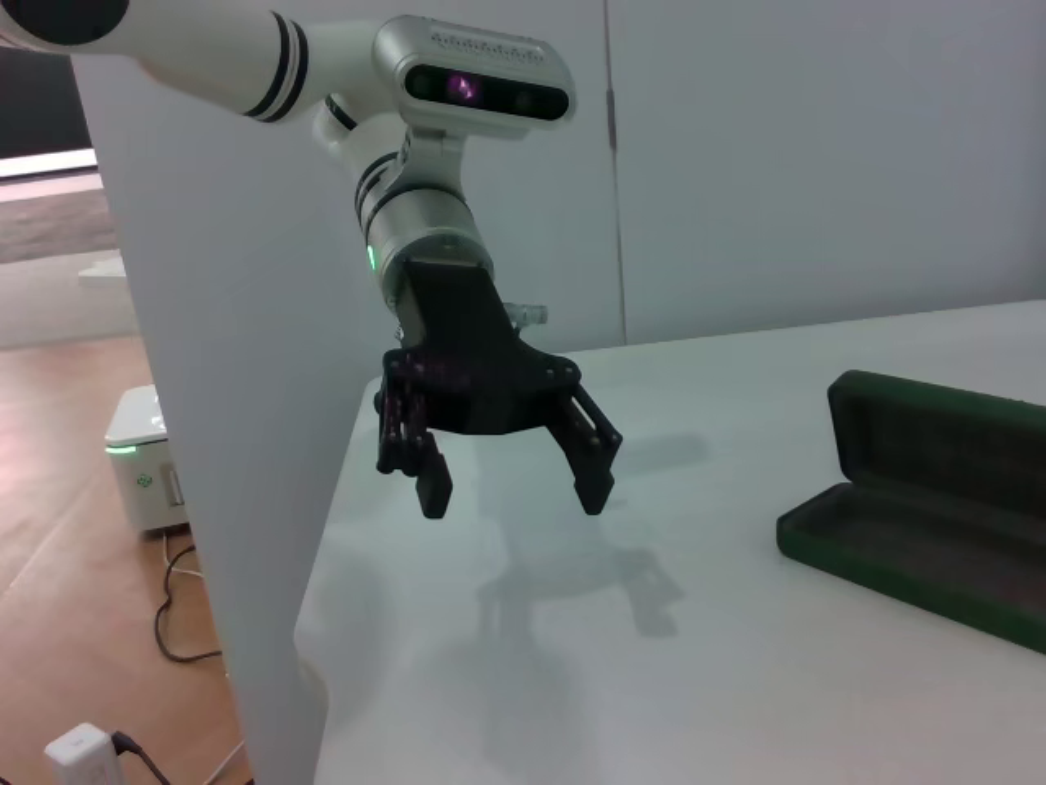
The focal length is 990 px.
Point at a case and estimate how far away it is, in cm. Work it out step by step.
Location: (940, 493)
Edges: (906, 601), (983, 394)
Apparent size = sqrt((983 - 906)^2 + (601 - 394)^2) = 221 px
Actual size: about 10.9 cm
Depth = focal length * actual size / apparent size = 990 * 10.9 / 221 = 48.8 cm
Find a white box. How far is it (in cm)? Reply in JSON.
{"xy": [149, 475], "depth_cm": 211.0}
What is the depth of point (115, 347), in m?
3.32
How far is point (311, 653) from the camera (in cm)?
44.7
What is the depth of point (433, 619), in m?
0.47
